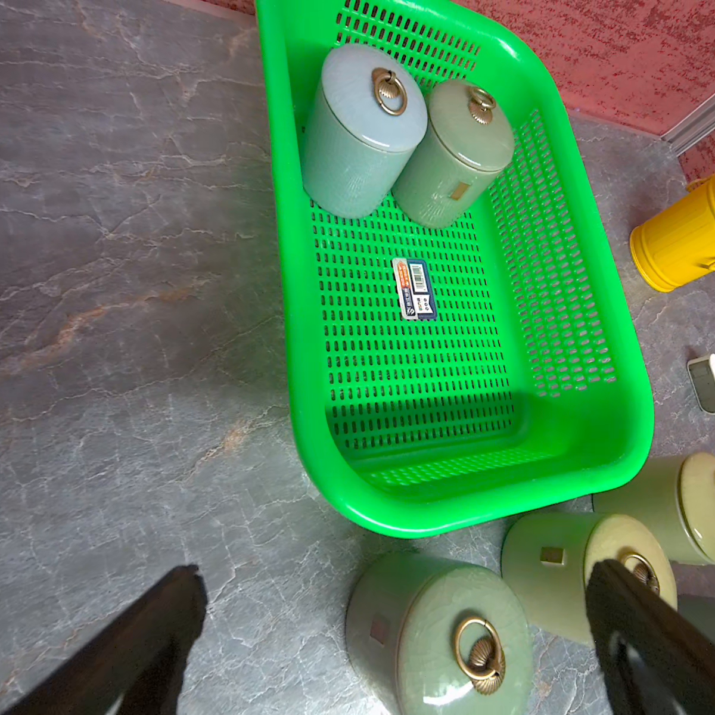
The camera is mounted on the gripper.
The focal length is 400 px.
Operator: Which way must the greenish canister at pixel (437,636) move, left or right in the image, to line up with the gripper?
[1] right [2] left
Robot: 2
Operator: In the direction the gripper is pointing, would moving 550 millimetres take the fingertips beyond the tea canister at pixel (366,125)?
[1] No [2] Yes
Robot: 2
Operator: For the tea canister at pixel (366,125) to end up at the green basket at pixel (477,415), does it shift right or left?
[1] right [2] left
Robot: 1
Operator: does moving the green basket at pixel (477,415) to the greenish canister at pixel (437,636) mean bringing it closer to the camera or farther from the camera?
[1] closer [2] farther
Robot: 1
